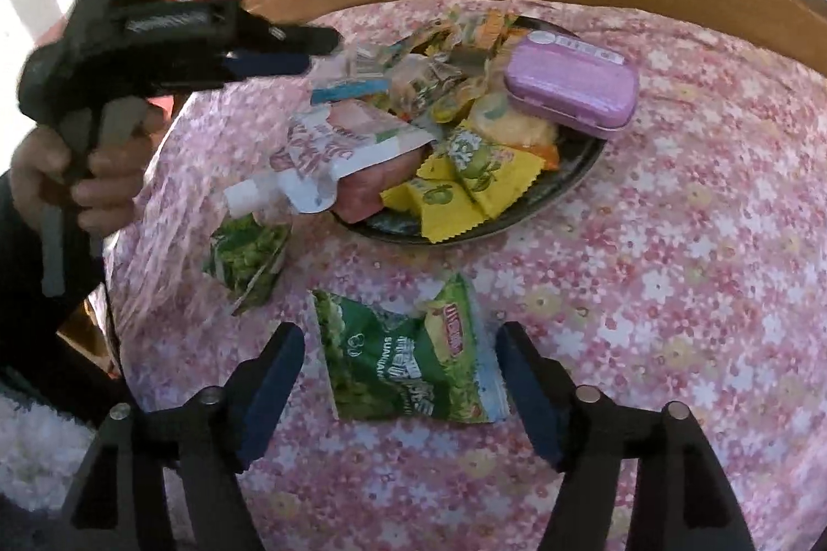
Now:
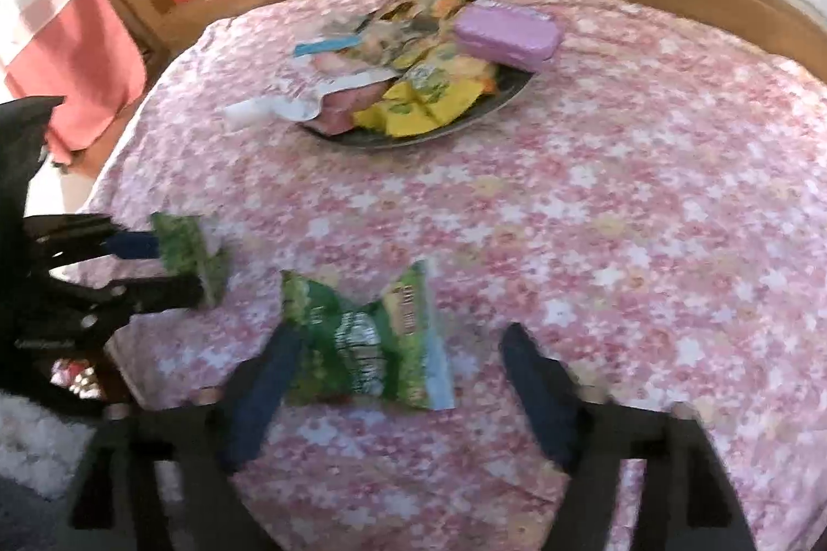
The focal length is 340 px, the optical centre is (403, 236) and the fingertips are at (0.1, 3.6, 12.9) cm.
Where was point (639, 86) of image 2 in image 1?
[722, 146]
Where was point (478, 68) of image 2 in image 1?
[536, 132]
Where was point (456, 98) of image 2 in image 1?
[509, 182]
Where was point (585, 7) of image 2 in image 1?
[655, 34]
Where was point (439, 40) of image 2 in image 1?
[484, 88]
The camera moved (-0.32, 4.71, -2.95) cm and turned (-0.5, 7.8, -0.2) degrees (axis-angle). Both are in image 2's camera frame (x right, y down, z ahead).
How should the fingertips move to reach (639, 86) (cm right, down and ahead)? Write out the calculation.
Same point in image 1: (722, 146)
Lens distortion: too large to triangulate
Depth ≈ 15.4 cm
Right of the camera ≈ 14.4 cm
Down from the camera ≈ -9.2 cm
From the fingertips = (right, down, depth) - fingertips = (14.4, -9.2, 15.4) - (0.1, 3.6, 12.9) = (14.3, -12.8, 2.5) cm
Would the fingertips close on that exact spot? no
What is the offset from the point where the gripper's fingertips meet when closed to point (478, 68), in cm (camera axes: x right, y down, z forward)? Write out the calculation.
Same point in image 1: (536, 132)
Lens distortion: too large to triangulate
Depth ≈ 16.4 cm
Right of the camera ≈ 4.1 cm
Down from the camera ≈ -9.1 cm
From the fingertips = (right, down, depth) - fingertips = (4.1, -9.1, 16.4) - (0.1, 3.6, 12.9) = (4.0, -12.7, 3.5) cm
Would the fingertips close on that exact spot? no
